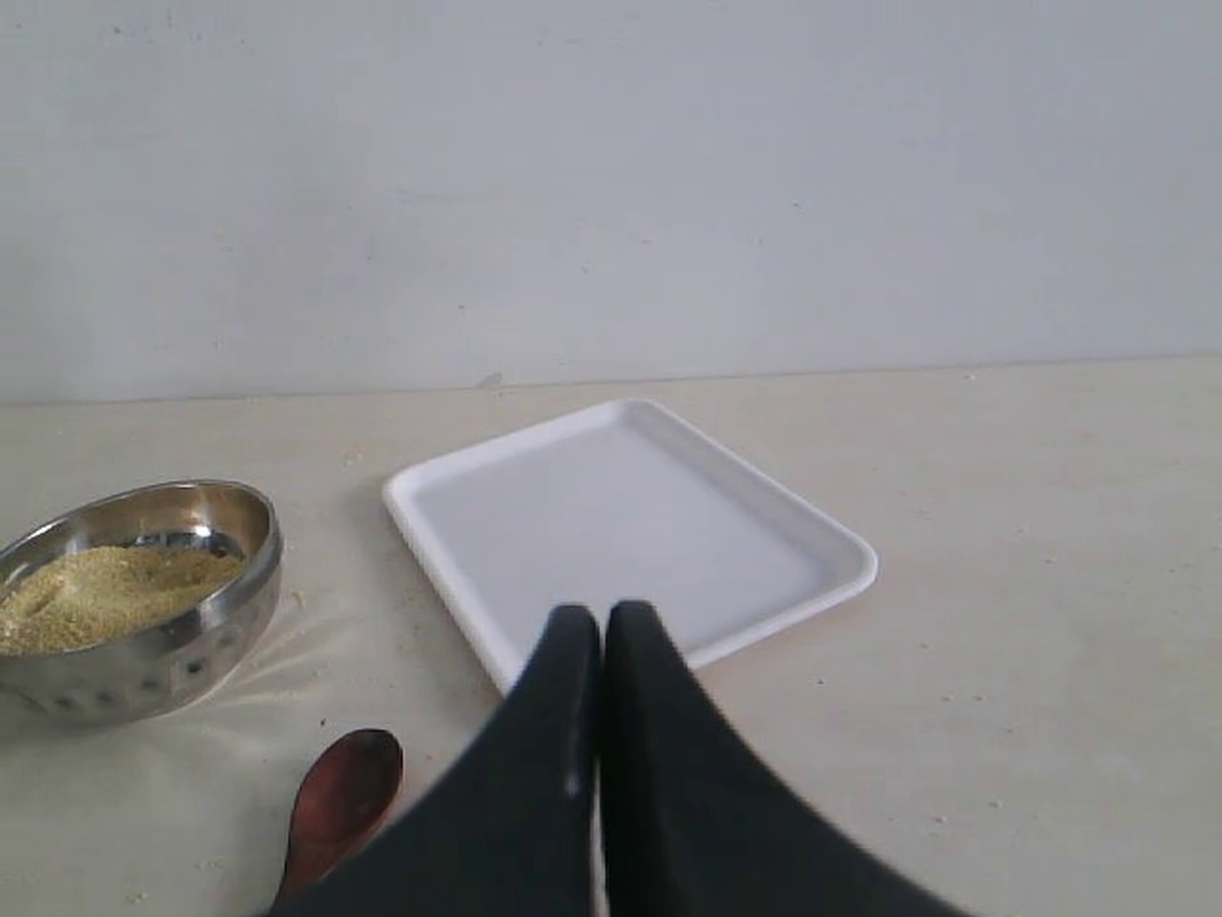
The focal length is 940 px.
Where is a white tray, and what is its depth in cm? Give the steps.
Location: (604, 505)
Edge pixels: (445, 603), (786, 489)
Apparent size = sqrt((786 - 445)**2 + (603 - 489)**2) = 360 px
Real size ~ 19.8 cm
Distance from the camera = focal length * real size / apparent size = 940 * 19.8 / 360 = 51.7 cm
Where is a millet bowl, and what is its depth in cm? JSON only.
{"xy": [155, 669], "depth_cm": 40.0}
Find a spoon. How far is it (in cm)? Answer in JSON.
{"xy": [350, 788], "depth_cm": 37.6}
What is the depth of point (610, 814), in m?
0.10
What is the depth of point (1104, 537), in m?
0.47
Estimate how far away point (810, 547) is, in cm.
49.1
